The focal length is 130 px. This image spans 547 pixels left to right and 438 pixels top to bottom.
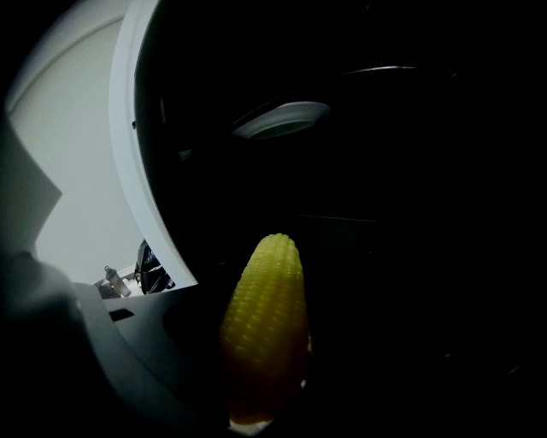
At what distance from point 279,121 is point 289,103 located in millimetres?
29

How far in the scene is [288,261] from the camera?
10.3cm

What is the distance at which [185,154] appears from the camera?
6.50 inches

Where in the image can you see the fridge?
(410, 215)

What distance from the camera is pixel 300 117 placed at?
0.154 metres

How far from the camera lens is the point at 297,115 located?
0.496 feet

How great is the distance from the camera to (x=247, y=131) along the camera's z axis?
0.596 ft

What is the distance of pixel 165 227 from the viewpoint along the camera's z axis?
157 millimetres

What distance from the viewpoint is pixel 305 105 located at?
0.138 meters

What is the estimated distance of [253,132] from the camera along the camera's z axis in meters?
0.181

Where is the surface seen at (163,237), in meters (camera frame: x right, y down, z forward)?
(-0.171, 0.032, 0.163)

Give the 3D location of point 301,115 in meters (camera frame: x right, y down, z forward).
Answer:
(0.038, -0.142, 0.152)

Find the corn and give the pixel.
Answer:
[262, 329]
